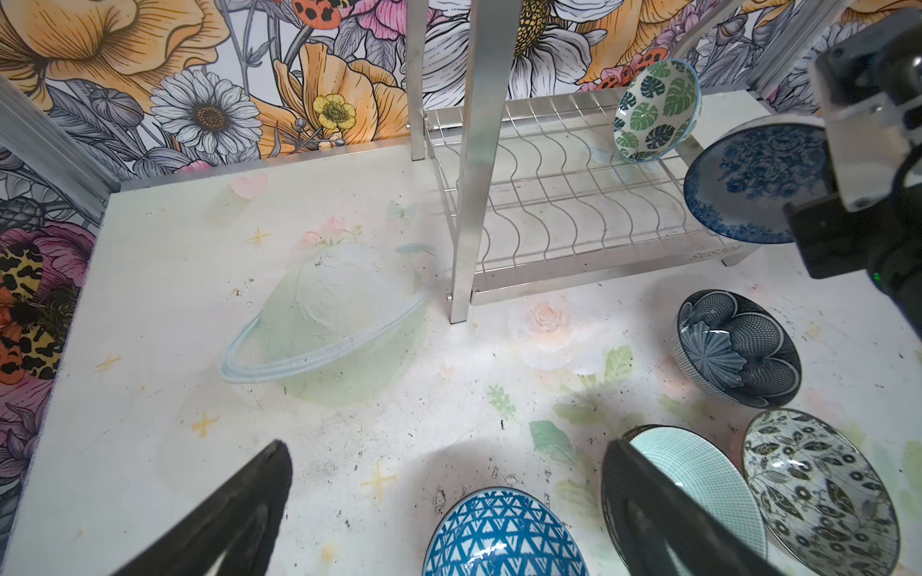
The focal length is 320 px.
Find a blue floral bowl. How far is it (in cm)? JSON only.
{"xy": [734, 351], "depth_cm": 36.2}
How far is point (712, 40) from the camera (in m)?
0.578
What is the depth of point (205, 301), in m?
0.388
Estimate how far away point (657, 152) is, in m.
0.464
